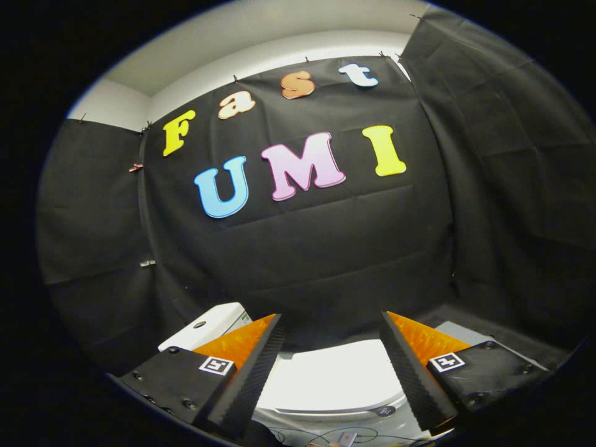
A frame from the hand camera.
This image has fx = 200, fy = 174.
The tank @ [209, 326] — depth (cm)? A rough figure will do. 45 cm
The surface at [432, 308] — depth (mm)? 870 mm
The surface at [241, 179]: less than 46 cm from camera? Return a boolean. false
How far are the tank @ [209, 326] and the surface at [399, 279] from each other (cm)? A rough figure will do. 87 cm
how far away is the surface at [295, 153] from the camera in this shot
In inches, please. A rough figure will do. 39 in
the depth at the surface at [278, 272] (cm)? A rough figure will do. 97 cm
